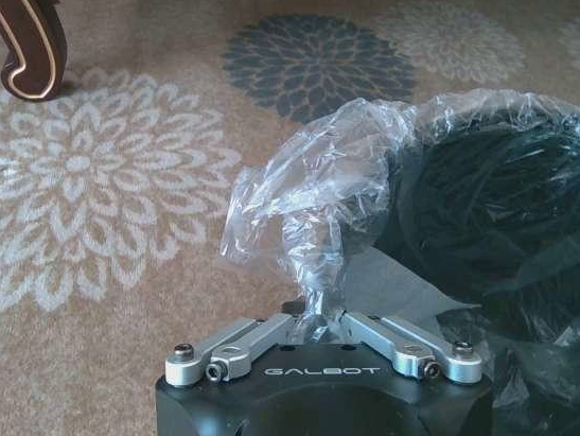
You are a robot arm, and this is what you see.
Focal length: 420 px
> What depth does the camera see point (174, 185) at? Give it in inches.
23.0 inches
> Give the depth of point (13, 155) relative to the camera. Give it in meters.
0.579 meters
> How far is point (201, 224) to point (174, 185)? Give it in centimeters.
7.9 centimeters
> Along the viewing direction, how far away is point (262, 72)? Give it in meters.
0.763 meters
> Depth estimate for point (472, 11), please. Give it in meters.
1.017 meters
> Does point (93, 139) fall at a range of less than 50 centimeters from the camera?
no
